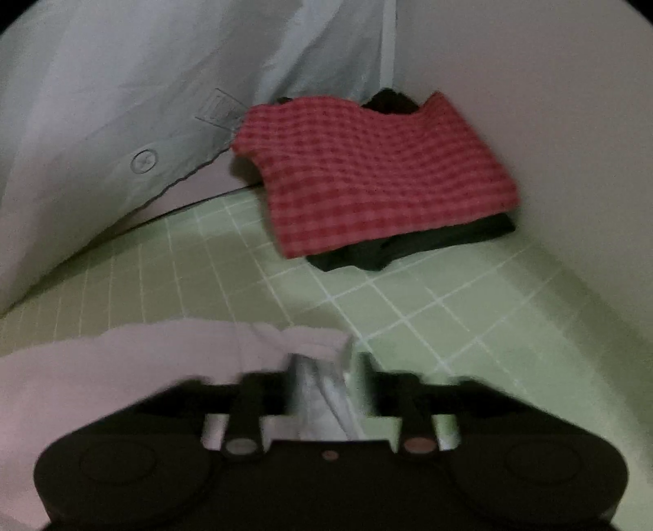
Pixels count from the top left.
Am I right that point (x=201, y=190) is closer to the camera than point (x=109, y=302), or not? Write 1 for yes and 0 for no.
0
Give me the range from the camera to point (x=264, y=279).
About 27.0 centimeters
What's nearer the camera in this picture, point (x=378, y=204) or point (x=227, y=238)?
Point (x=378, y=204)
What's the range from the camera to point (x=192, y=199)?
About 35.6 centimeters
